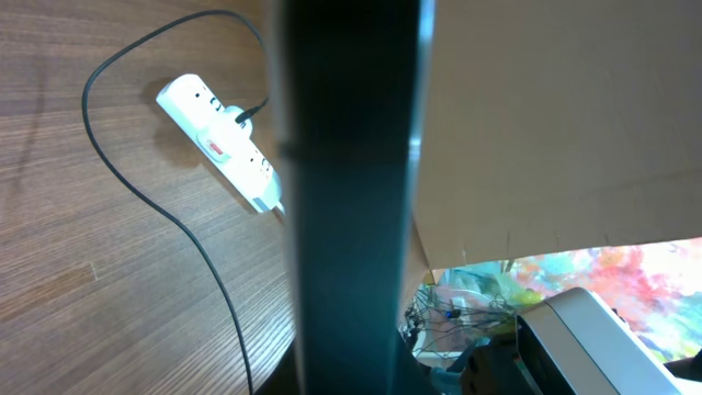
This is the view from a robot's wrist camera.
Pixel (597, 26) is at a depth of 69.6 centimetres.
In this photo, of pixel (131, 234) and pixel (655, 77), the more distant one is pixel (655, 77).
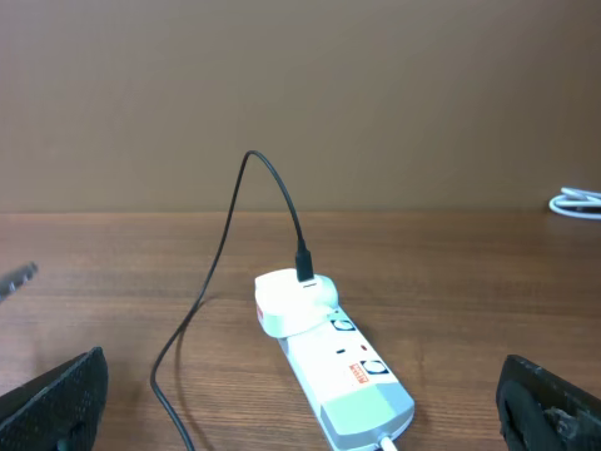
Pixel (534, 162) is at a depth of 58.3 centimetres.
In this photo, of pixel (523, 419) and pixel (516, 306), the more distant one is pixel (516, 306).
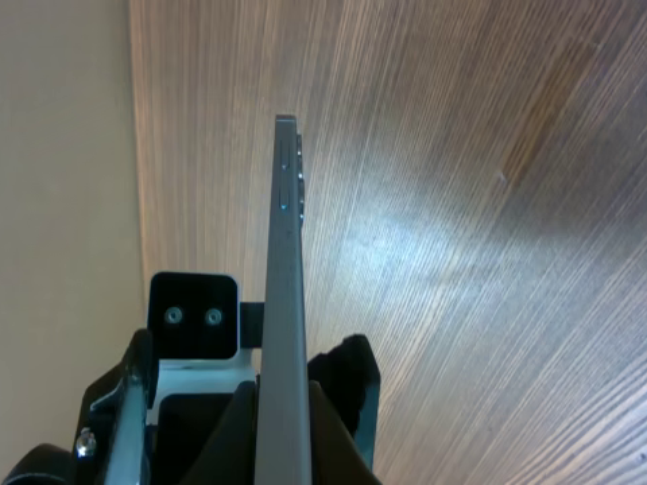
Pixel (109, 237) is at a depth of 54.1 centimetres.
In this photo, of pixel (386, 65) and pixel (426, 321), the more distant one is pixel (426, 321).
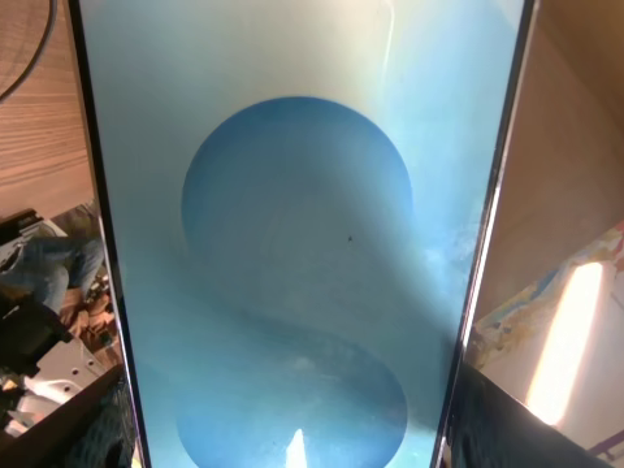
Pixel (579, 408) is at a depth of 225.6 centimetres.
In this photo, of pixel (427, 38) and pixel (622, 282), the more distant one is pixel (622, 282).
